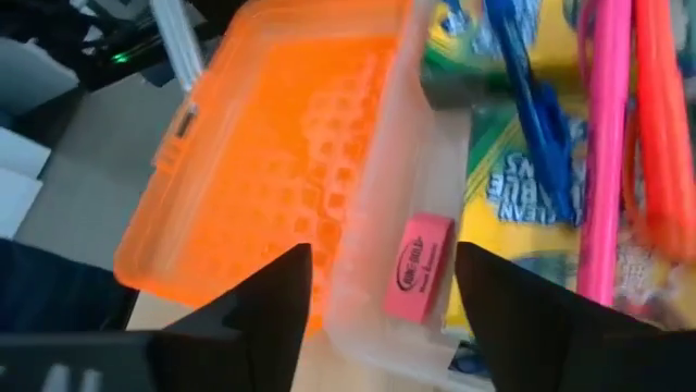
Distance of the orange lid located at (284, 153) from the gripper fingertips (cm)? about 13.5 cm
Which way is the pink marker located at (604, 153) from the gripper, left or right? right
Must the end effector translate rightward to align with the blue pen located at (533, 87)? yes
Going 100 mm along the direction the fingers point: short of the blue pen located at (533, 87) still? no
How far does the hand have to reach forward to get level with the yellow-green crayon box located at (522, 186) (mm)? about 26 mm
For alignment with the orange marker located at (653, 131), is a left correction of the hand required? no
